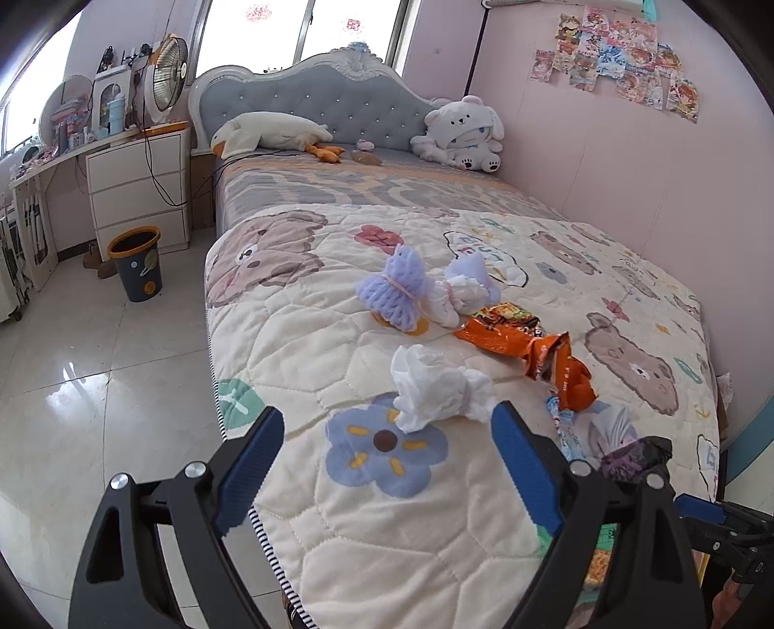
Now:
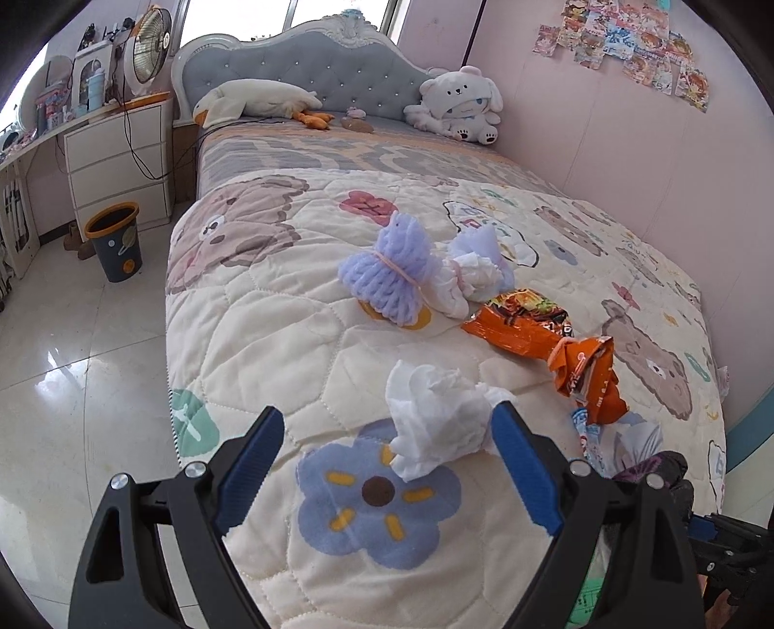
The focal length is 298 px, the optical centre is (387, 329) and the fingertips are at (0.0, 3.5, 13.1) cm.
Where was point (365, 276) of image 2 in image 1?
[376, 293]
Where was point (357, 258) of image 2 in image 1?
[370, 280]
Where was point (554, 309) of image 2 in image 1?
[528, 317]
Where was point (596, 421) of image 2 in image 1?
[568, 406]
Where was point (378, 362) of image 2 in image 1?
[386, 354]
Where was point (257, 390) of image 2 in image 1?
[296, 373]
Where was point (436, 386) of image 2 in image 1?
[423, 358]
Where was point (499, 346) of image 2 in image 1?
[484, 348]
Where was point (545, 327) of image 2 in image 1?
[520, 331]
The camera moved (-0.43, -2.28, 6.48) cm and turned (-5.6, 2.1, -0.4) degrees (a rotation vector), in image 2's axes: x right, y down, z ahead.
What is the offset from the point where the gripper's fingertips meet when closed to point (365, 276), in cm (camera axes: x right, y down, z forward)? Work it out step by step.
In image 1: (376, 293)
Lens distortion: small
Corrected for the turn = (376, 293) rotated by (5.6, -2.1, 0.4) degrees = (365, 263)
Disparity in y = 263 − 276 = -13 px
Pixels from centre = 263 − 329 = -66 px
Depth = (focal length × move down − pixels from centre × move ahead) / disparity = (298 × (-2.28) − (-66) × 6.48) / (-13) = (-679.44 − (-427.68)) / (-13) = -251.76 / (-13) = 19.4 cm
Right of the camera = (x − centre x) × depth / focal length = (365 − 387) × 19.4 / 298 = -1.4 cm
Down from the camera = (y − centre y) × depth / focal length = (276 − 329) × 19.4 / 298 = -3.5 cm
Offset = (right, down, depth) − fingertips = (-1.4, -3.5, 19.4) − (0.0, 3.5, 13.1) = (-1.4, -7.0, 6.3) cm
Between the fingers? no
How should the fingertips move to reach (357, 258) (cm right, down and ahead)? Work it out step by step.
In image 1: (370, 280)
Lens distortion: small
Corrected for the turn = (370, 280) rotated by (5.6, -2.1, 0.4) degrees = (359, 249)
Disparity in y = 249 − 258 = -9 px, too small to triangulate
Estimated depth ≈ 20.3 cm
Right of the camera = (x − centre x) × depth / focal length = (357 − 387) × 20.3 / 298 = -2.0 cm
Down from the camera = (y − centre y) × depth / focal length = (258 − 329) × 20.3 / 298 = -4.8 cm
Offset = (right, down, depth) − fingertips = (-2.0, -4.8, 20.3) − (0.0, 3.5, 13.1) = (-2.0, -8.3, 7.2) cm
Between the fingers? no
